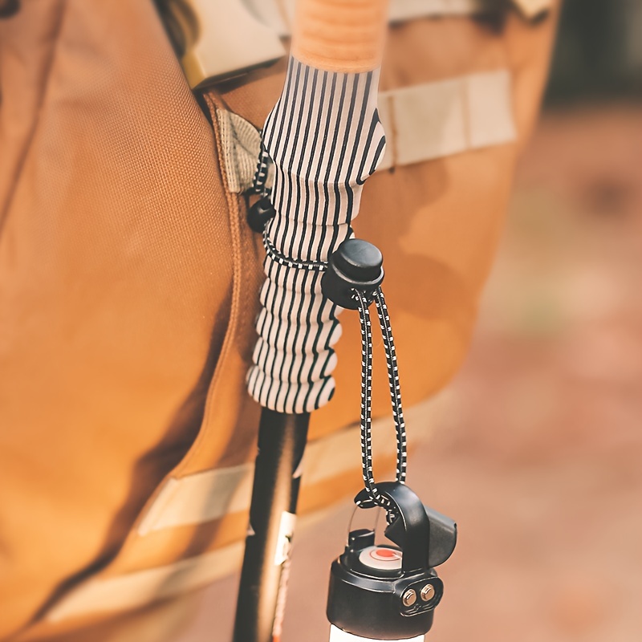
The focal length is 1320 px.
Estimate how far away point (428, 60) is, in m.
0.66
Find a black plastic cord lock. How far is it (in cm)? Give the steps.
Location: (352, 273)
Edge pixels: (334, 302), (371, 243)
Span in the image = sqrt((371 - 334)^2 + (302 - 243)^2) = 70 px
Physical span ≈ 2.7 cm
Depth = focal length * physical span / span in the image = 1320 * 2.7 / 70 = 50.9 cm
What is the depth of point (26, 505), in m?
0.60
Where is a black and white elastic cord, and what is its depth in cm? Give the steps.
Location: (368, 398)
Edge pixels: (375, 290), (389, 522)
Span in the image = sqrt((389 - 375)^2 + (522 - 290)^2) = 232 px
Physical span ≈ 9.3 cm
Depth = focal length * physical span / span in the image = 1320 * 9.3 / 232 = 52.9 cm
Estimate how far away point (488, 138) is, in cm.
68.3
